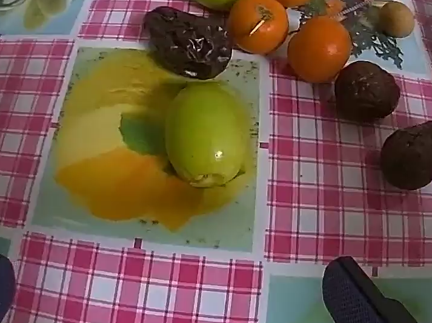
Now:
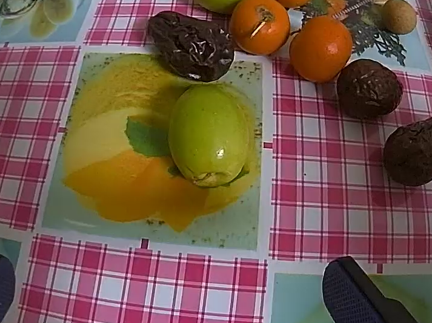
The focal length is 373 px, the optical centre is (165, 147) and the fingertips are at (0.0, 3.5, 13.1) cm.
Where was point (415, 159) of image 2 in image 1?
[412, 162]
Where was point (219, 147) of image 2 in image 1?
[216, 149]
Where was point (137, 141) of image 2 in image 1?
[131, 139]
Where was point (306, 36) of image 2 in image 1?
[304, 36]
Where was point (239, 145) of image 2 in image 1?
[235, 146]
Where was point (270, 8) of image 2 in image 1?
[269, 6]
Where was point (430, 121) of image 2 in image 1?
[427, 125]
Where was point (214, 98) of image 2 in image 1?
[211, 97]
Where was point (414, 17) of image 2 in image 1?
[412, 21]
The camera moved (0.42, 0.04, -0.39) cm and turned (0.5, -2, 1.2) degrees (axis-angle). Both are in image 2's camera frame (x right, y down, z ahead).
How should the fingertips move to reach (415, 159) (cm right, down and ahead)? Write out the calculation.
In image 1: (412, 162)
Lens distortion: noticeable, but triangulation still works here
With the camera's turn undone = (412, 162) rotated by (-0.5, 2, -1.2) degrees = (432, 160)
Disparity in x = 432 - 415 = 17 px
Pixels from centre = 432 - 165 = 267 px
Depth = (focal length * move right - pixels from centre * move ahead) / disparity = (373 * 0.42 - 267 * (-0.39)) / 17 = (156.66 - (-104.13)) / 17 = 260.79 / 17 = 15.3 cm
Right of the camera ≈ 12.3 cm
Down from the camera ≈ 0.6 cm
From the fingertips = (right, down, depth) - fingertips = (12.3, 0.6, 15.3) - (0.0, 3.5, 13.1) = (12.3, -2.9, 2.2) cm
Between the fingers? no
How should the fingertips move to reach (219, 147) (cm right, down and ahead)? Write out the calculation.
In image 1: (216, 149)
Lens distortion: too large to triangulate
Depth ≈ 16.6 cm
Right of the camera = (x - centre x) * depth / focal length = (219 - 165) * 16.6 / 373 = 2.4 cm
Down from the camera = (y - centre y) * depth / focal length = (147 - 147) * 16.6 / 373 = 0.0 cm
From the fingertips = (right, down, depth) - fingertips = (2.4, 0.0, 16.6) - (0.0, 3.5, 13.1) = (2.4, -3.5, 3.5) cm
Between the fingers? no
